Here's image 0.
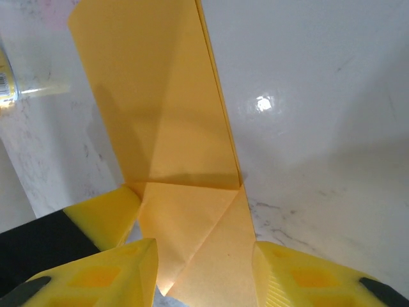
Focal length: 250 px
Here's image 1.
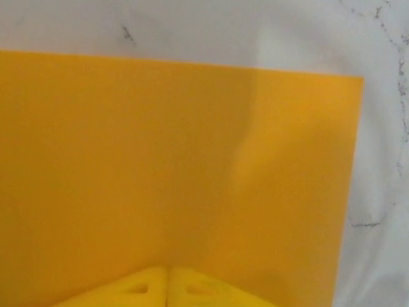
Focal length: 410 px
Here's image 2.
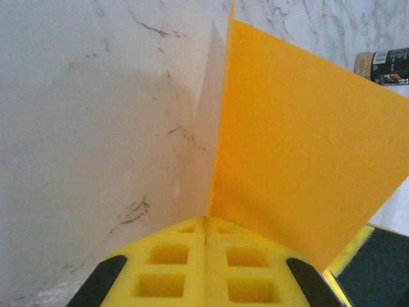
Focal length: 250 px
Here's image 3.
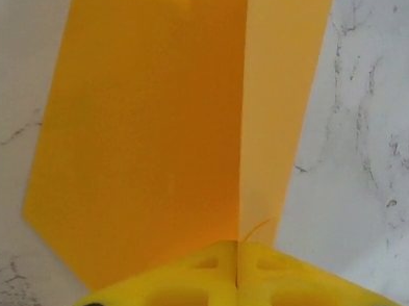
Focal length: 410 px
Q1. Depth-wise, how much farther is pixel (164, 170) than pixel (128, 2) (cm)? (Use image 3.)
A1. ~2.2 cm.

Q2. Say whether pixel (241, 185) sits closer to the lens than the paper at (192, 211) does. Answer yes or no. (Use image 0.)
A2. Yes.

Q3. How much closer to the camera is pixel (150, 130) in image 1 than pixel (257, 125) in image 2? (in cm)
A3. 2.9 cm.

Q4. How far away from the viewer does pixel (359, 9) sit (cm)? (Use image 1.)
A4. ~11.3 cm.

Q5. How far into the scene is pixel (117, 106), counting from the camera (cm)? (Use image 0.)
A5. ~14.9 cm.

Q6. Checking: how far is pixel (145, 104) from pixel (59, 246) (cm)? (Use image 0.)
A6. ~8.3 cm.

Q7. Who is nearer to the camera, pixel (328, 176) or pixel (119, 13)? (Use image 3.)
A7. Pixel (119, 13).

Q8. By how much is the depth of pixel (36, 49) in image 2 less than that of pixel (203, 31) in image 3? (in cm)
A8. 5.1 cm.

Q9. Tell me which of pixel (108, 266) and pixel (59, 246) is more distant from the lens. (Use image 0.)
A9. Pixel (59, 246).

